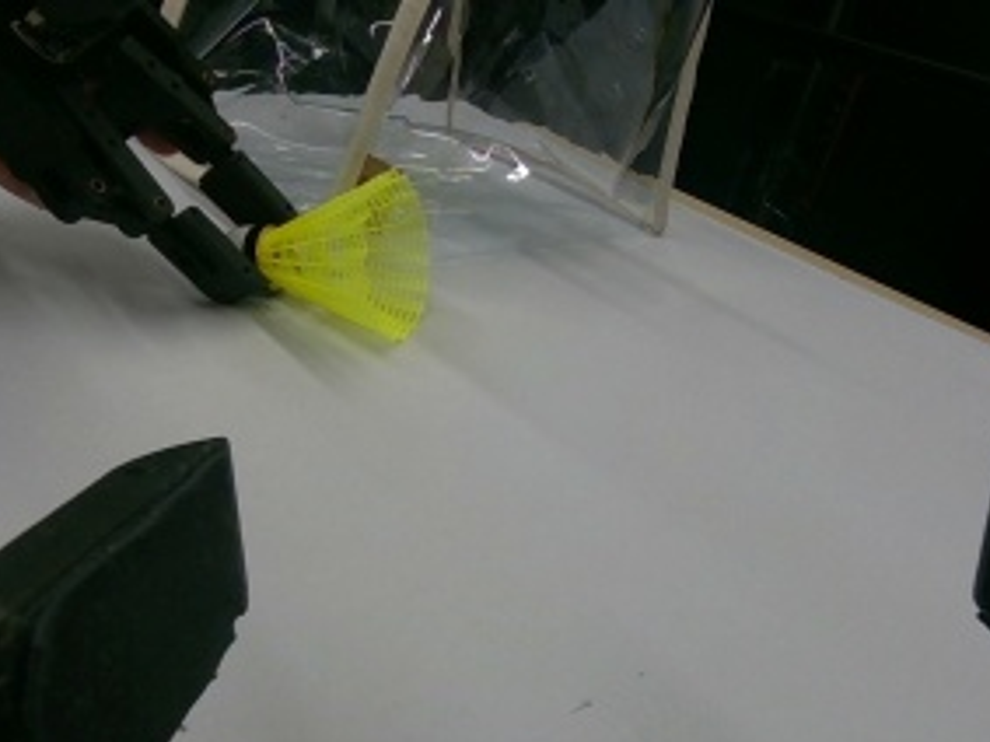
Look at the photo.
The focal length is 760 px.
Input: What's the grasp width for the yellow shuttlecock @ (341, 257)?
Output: 5.5 cm
